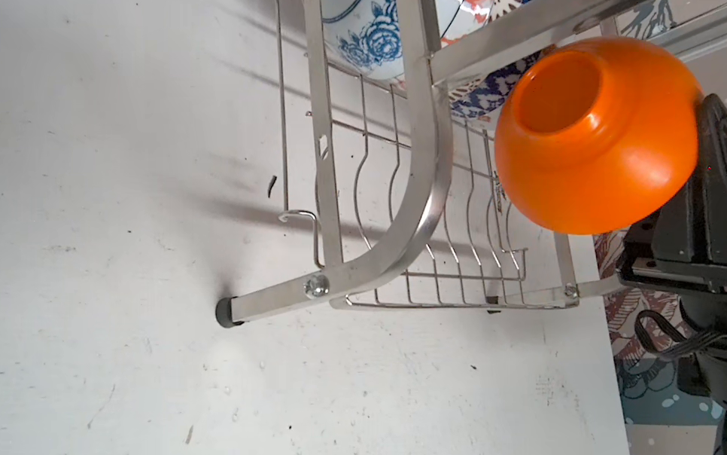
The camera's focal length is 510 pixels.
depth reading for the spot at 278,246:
32.3 centimeters
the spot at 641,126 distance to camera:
26.8 centimeters
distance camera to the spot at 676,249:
30.1 centimeters
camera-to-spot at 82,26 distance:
24.9 centimeters
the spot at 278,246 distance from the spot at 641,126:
20.7 centimeters
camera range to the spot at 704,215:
29.0 centimeters
